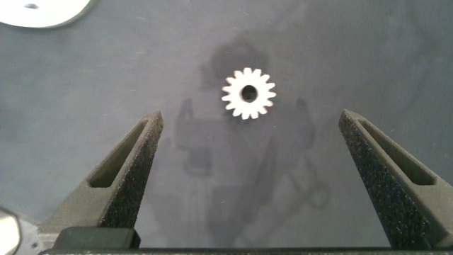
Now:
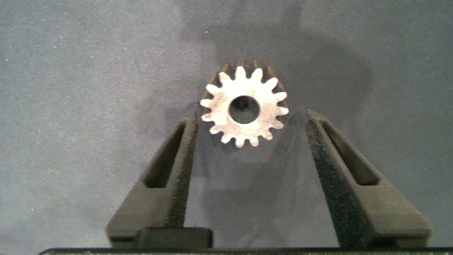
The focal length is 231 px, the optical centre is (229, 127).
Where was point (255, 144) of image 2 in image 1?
[255, 117]
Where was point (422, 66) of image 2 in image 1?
[355, 75]
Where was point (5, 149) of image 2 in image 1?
[77, 127]
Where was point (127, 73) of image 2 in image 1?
[175, 74]
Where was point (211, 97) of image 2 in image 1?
[230, 85]
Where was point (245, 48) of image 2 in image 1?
[250, 61]
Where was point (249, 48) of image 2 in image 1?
[252, 61]
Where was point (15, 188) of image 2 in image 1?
[74, 160]
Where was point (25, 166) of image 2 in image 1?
[87, 140]
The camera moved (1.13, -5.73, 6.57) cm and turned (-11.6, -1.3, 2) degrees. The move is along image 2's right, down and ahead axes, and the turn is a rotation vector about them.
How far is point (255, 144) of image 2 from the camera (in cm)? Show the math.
Same point in image 1: (255, 117)
Lens distortion: small
Corrected for the turn = (255, 117) rotated by (11.6, 1.3, -2) degrees = (260, 68)
Shift in y = 68 - 144 = -76 px
Pixels from centre = 68 - 127 = -59 px
Depth = (focal length * move down - pixels from centre * move ahead) / shift = (231 * (-5.73) - (-59) * 6.57) / (-76) = (-1323.63 - (-387.63)) / (-76) = -936 / (-76) = 12.3 cm
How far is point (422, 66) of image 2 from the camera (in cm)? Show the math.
Same point in image 1: (355, 75)
Lens distortion: small
Corrected for the turn = (355, 75) rotated by (11.6, 1.3, -2) degrees = (369, 17)
Shift in x = 369 - 422 = -53 px
Pixels from centre = 369 - 229 = 140 px
Depth = (focal length * move right - pixels from centre * move ahead) / shift = (231 * 1.13 - 140 * 6.57) / (-53) = (261.03 - 919.8) / (-53) = -658.77 / (-53) = 12.4 cm
